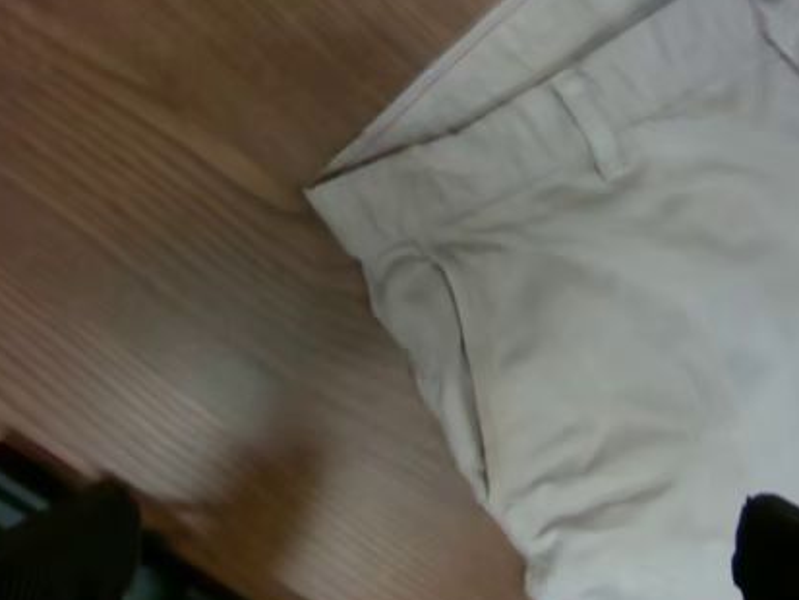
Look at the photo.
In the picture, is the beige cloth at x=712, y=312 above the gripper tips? Yes.
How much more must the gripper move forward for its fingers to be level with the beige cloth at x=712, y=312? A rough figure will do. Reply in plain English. Around 0.22 m to go.
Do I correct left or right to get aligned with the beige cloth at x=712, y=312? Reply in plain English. Easy: right.
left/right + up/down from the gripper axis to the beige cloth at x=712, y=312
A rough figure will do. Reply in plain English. You'd move 0.14 m right and 0.08 m down.
